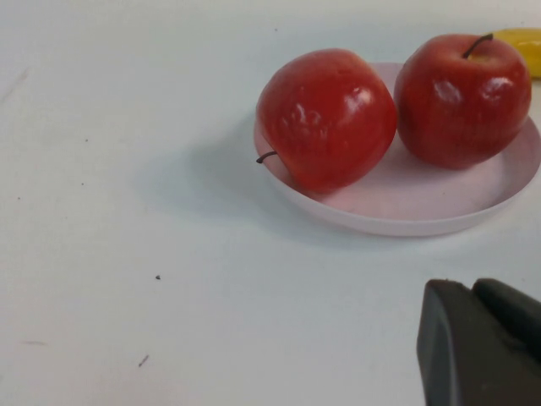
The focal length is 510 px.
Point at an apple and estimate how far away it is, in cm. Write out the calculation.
Pixel: (325, 110)
Opposite edges: (291, 175), (361, 59)
Apparent size = √((361 − 291)² + (175 − 59)²) = 135 px
Real size ≈ 7.6 cm
Depth = focal length × real size / apparent size = 510 × 7.6 / 135 = 28.7 cm
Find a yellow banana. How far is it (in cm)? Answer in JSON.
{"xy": [525, 40], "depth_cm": 38.5}
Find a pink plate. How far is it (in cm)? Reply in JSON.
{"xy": [410, 198], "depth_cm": 31.6}
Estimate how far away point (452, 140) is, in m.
0.29
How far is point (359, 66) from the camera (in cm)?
28.0
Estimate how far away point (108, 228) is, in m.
0.32
